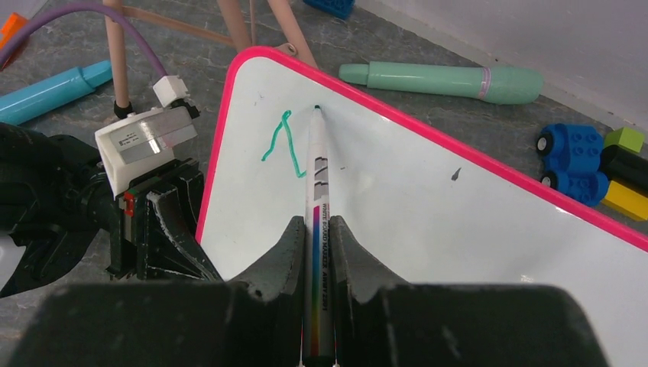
closer to camera: the spot at pixel (69,20) or the spot at pixel (586,151)?
The spot at pixel (586,151) is closest.

camera to the spot at pixel (580,232) distance pls
16.7 cm or so.

So which is further, the spot at pixel (296,269) or the spot at pixel (152,82)?
The farther one is the spot at pixel (152,82).

So how far is the spot at pixel (423,86) from the spot at pixel (296,269)?
I get 36.3 cm.

